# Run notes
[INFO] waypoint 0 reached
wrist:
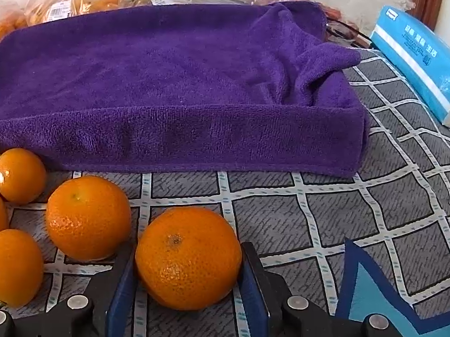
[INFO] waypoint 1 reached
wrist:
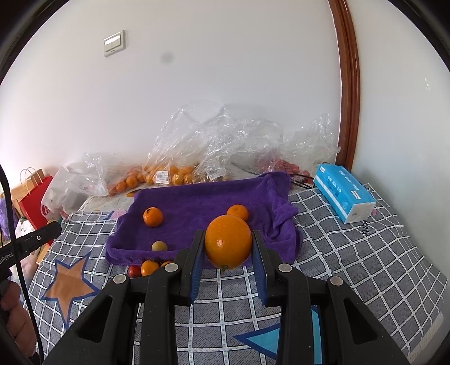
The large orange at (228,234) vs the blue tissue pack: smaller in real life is the large orange.
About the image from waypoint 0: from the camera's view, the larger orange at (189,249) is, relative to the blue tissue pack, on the left.
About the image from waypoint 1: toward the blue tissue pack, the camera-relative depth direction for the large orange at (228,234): farther
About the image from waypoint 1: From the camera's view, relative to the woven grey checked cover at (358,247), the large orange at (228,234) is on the left.
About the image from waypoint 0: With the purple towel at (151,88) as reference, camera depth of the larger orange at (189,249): closer.
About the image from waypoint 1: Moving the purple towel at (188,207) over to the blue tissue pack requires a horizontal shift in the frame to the right.
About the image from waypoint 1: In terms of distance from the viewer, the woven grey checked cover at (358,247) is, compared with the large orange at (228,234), farther.
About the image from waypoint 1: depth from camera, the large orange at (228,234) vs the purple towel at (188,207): closer
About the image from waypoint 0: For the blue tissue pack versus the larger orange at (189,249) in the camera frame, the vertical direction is up.
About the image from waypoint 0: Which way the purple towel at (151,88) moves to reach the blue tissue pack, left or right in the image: right.
